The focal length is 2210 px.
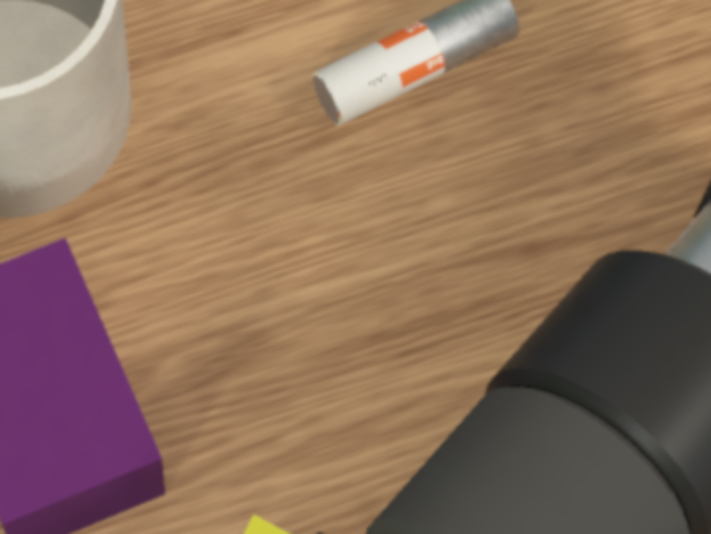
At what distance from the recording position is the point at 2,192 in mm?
658

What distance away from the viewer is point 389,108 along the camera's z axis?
2.288 ft

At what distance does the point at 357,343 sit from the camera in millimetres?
668

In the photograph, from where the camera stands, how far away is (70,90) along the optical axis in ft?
2.018

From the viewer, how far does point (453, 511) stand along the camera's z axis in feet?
1.718
